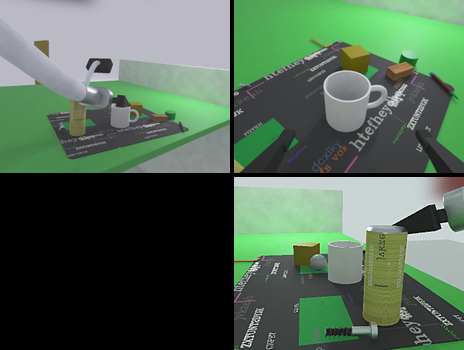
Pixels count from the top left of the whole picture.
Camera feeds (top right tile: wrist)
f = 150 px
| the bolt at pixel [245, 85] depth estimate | 33.0 centimetres. |
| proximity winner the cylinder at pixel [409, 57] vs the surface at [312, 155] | The surface at [312, 155]. |
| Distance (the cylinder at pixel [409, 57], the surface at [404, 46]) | 13.5 centimetres. |
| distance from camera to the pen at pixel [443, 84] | 36.0 centimetres. |
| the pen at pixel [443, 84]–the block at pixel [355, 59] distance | 21.9 centimetres. |
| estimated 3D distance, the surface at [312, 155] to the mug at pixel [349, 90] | 13.0 centimetres. |
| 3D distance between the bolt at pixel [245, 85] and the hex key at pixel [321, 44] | 25.2 centimetres. |
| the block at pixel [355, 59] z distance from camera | 35.1 centimetres. |
